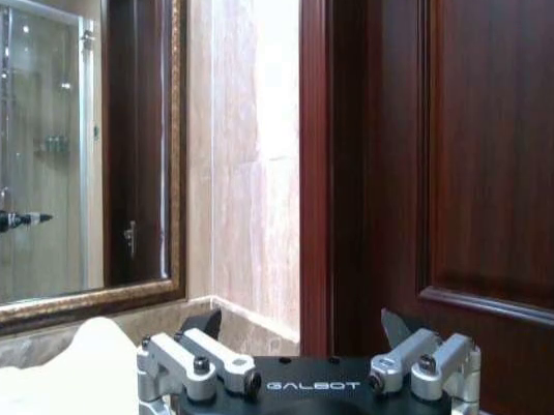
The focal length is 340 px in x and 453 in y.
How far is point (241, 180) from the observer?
2.784ft

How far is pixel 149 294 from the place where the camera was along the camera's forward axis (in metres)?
0.824

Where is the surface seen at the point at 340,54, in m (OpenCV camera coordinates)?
(0.120, -0.219, 0.638)

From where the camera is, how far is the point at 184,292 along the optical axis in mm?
885

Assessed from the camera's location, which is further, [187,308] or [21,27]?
[21,27]

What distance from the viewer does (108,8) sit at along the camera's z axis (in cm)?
163.5

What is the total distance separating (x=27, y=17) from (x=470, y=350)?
239.3 cm

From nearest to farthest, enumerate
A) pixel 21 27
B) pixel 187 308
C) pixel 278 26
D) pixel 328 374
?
pixel 328 374 < pixel 278 26 < pixel 187 308 < pixel 21 27

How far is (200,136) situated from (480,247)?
0.711 metres

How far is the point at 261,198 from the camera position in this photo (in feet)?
2.584

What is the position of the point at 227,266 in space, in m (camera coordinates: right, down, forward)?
(-0.132, 0.117, 0.893)

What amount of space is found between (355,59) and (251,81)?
0.274 metres

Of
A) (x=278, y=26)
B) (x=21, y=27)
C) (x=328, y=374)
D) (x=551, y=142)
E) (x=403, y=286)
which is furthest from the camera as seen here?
(x=21, y=27)

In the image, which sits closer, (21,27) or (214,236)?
(214,236)

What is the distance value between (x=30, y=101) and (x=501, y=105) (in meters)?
2.132

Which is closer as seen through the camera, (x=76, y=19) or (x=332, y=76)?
(x=332, y=76)

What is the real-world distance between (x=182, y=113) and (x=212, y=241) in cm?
27.2

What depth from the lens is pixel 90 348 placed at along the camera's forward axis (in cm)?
67.2

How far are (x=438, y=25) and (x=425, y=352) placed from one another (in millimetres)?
551

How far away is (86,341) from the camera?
2.243 feet

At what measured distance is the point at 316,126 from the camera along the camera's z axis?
63.4 centimetres

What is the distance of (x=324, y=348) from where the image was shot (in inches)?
24.50

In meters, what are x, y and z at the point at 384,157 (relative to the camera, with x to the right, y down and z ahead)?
(0.208, -0.072, 0.644)
